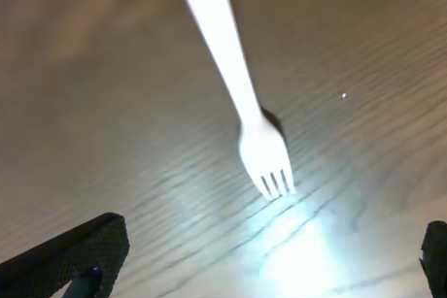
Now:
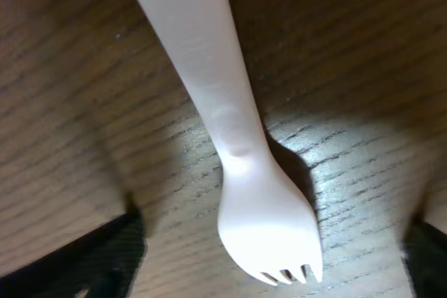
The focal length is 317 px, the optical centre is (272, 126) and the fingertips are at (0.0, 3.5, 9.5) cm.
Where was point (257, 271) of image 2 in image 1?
[259, 176]
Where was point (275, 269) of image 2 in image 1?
[267, 173]
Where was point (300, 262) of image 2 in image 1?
[279, 168]
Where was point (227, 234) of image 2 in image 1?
[243, 149]
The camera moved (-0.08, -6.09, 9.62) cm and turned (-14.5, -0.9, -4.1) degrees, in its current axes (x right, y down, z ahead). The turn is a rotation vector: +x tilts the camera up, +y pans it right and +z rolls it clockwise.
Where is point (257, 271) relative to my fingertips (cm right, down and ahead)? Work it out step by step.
Same point in image 1: (259, 176)
Lens distortion: small
Corrected for the turn = (259, 176) rotated by (14.5, 0.9, 4.1) degrees = (263, 94)
Shift in y = 94 - 271 = -177 px
Pixels from centre = 94 - 126 = -32 px
Depth = (focal length * move down - pixels from centre * move ahead) / shift = (317 * (-6.09) - (-32) * 9.62) / (-177) = (-1930.53 - (-307.84)) / (-177) = -1622.69 / (-177) = 9.2 cm
Right of the camera = (x - centre x) * depth / focal length = (257 - 272) * 9.2 / 317 = -0.4 cm
Down from the camera = (y - centre y) * depth / focal length = (271 - 126) * 9.2 / 317 = 4.2 cm
Offset = (right, down, depth) - fingertips = (-0.4, 4.2, 9.2) - (0.0, 3.5, 9.5) = (-0.4, 0.7, -0.3) cm
Would closing now pinch that exact spot? yes
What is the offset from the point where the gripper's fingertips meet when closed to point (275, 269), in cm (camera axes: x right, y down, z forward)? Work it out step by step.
Same point in image 1: (267, 173)
Lens distortion: small
Corrected for the turn = (267, 173) rotated by (14.5, 0.9, 4.1) degrees = (272, 92)
Shift in y = 92 - 269 = -177 px
Pixels from centre = 92 - 126 = -34 px
Depth = (focal length * move down - pixels from centre * move ahead) / shift = (317 * (-6.09) - (-34) * 9.62) / (-177) = (-1930.53 - (-327.08)) / (-177) = -1603.45 / (-177) = 9.1 cm
Right of the camera = (x - centre x) * depth / focal length = (275 - 272) * 9.1 / 317 = 0.1 cm
Down from the camera = (y - centre y) * depth / focal length = (269 - 126) * 9.1 / 317 = 4.1 cm
Offset = (right, down, depth) - fingertips = (0.1, 4.1, 9.1) - (0.0, 3.5, 9.5) = (0.1, 0.6, -0.4) cm
Would closing now pinch that exact spot? yes
